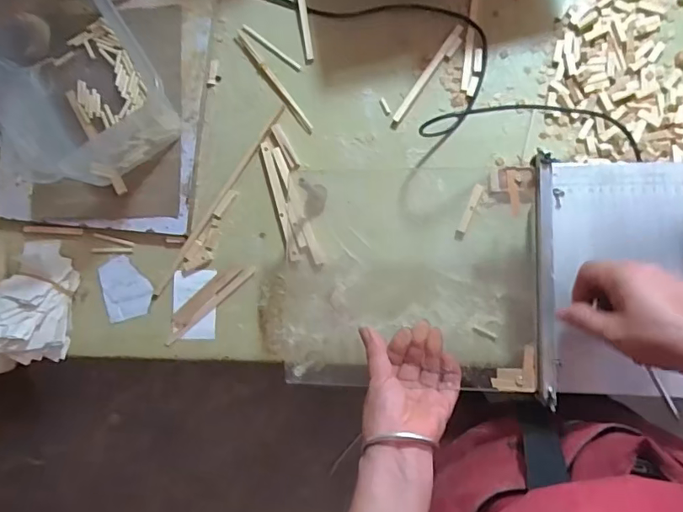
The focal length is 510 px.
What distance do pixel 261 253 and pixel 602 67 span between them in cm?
46.9

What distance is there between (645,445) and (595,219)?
22.1 cm

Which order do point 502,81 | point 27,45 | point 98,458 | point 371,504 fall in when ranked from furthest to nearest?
point 98,458 → point 27,45 → point 502,81 → point 371,504

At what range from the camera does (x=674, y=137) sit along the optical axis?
22.06 inches

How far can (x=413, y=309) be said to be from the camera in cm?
62.3

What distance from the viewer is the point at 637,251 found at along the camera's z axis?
0.50 metres

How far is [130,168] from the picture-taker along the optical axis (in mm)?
685

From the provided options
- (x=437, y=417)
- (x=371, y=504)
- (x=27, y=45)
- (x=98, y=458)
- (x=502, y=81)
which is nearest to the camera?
(x=371, y=504)

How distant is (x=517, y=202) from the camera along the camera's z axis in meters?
0.53

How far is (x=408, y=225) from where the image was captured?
0.63 meters

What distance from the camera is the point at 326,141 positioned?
659 millimetres

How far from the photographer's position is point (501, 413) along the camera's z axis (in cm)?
63.9

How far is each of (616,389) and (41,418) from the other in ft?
5.13

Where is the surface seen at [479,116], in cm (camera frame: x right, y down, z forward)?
(17.1, -17.2, 62.6)

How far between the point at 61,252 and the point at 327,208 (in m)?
0.38

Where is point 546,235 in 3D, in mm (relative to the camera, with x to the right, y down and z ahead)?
(205, -21, 503)

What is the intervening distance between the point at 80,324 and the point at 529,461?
0.60 metres

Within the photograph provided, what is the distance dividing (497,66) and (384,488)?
49.5 cm

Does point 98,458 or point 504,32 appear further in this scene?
point 98,458

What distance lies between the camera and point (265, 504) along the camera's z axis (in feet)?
4.83

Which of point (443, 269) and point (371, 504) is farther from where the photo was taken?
point (443, 269)

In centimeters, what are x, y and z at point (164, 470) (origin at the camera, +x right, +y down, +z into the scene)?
(-52.2, 63.3, 150.8)

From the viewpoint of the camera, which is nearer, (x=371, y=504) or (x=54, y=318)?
(x=371, y=504)
